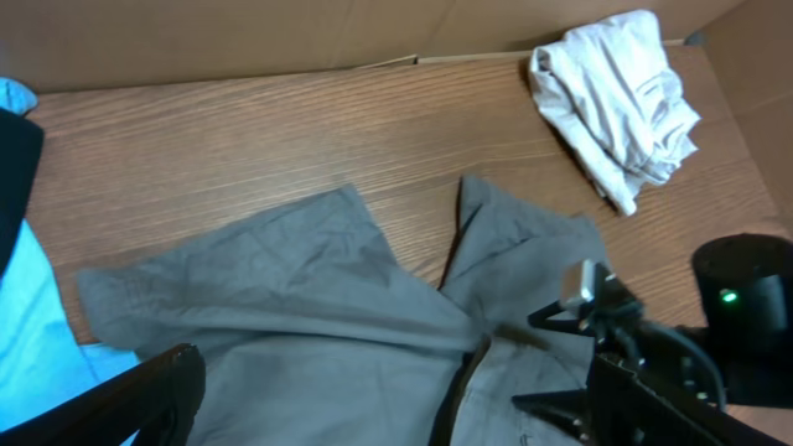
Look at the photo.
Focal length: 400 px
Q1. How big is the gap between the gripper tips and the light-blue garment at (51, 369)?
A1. 37.3 centimetres

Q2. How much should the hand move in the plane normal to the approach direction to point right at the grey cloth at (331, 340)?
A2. 6.9 centimetres to the left, 22.1 centimetres down

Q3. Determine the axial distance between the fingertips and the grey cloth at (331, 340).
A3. 25.2 centimetres

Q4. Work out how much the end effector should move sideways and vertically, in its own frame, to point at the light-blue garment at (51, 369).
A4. 28.2 centimetres to the left, 17.7 centimetres down

